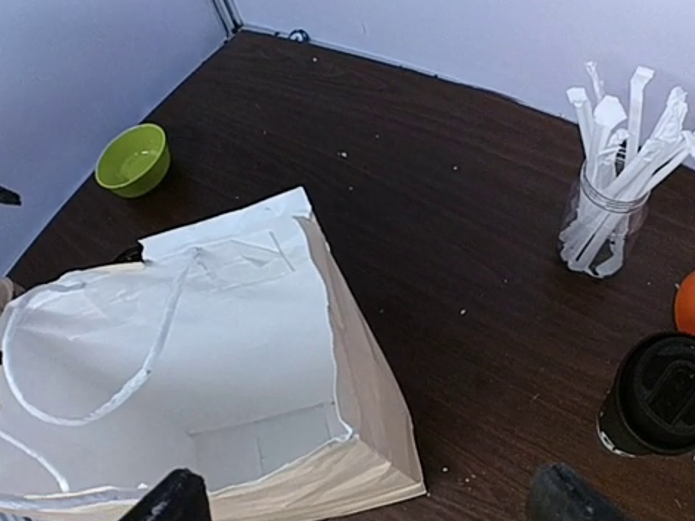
Question: Which direction should the gripper move sideways to line up with the black plastic lid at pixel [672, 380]?
Answer: right

Question: From the camera's view, to reach the paper bag at pixel [221, 358], which way must the black plastic lid travel horizontally?
Answer: left

